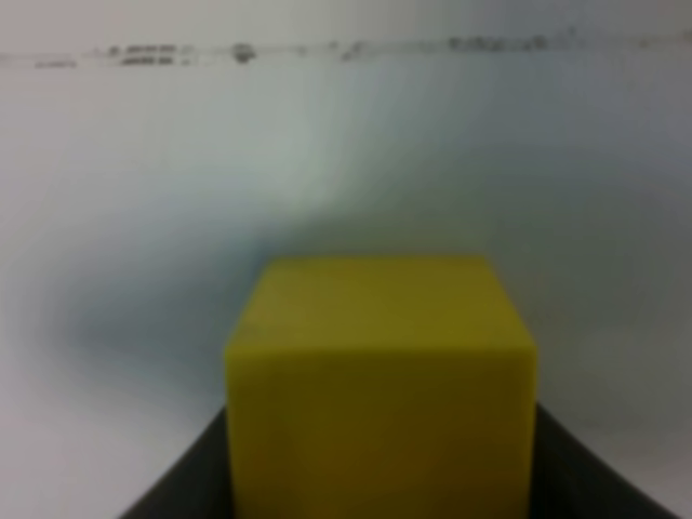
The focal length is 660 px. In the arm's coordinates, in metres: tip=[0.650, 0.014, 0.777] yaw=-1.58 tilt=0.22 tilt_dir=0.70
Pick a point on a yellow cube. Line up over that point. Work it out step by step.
Yellow cube: pixel (378, 389)
Going straight down, the gripper lands at: (361, 424)
Gap right in the image ≈ 0.005 m
Gap up in the image ≈ 0.019 m
Image right, in the arm's axes = (cos(yaw), sin(yaw)) = (cos(-1.58), sin(-1.58)) = (-0.009, -1.000)
Image up, in the arm's axes = (-sin(yaw), cos(yaw)) = (1.000, -0.009)
Move = gap right × image right + gap up × image up = 0.005 × (-0.009, -1.000) + 0.019 × (1.000, -0.009) = (0.019, -0.005) m
Goal = tip + move = (0.650, 0.014) + (0.019, -0.005) = (0.669, 0.009) m
Distance to move = √(0.019² + (-0.005)²) = 0.01965 m
Already lined up (within 0.02 m)? 0.01965 < 0.02, so yes
